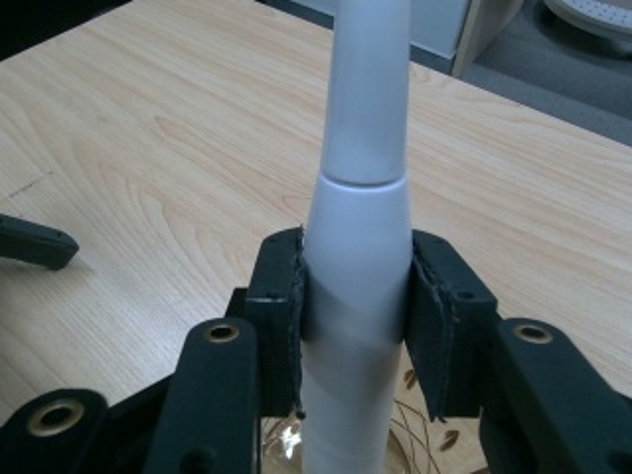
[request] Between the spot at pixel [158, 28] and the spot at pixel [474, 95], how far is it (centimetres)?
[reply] 28.7
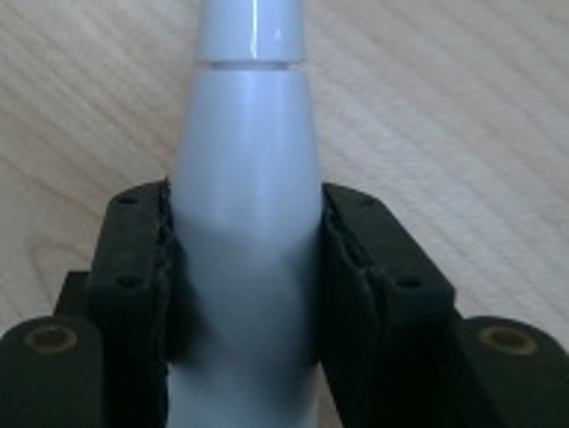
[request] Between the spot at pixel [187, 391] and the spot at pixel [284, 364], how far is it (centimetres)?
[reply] 1.5
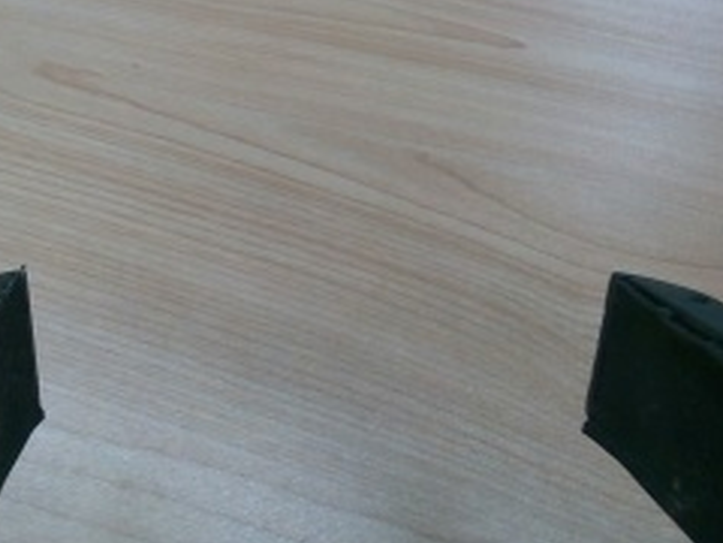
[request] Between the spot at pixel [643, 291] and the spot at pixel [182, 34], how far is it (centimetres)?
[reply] 16.3
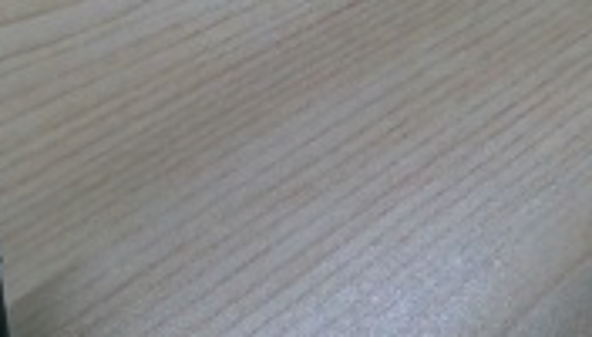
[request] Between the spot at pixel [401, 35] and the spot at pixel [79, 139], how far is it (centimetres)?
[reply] 5.6
